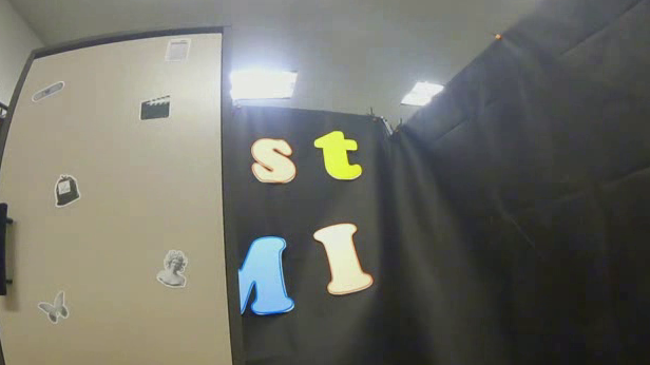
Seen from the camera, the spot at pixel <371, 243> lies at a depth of 138 centimeters.
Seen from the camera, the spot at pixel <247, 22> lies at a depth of 238 centimeters.
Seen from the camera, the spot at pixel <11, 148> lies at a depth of 40 centimeters.
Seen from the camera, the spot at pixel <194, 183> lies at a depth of 47 centimeters.
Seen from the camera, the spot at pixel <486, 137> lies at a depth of 107 centimeters.
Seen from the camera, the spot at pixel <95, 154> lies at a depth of 44 centimeters.
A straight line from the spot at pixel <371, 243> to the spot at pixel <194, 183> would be 103 centimeters long.
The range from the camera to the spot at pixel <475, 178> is 113 centimeters.
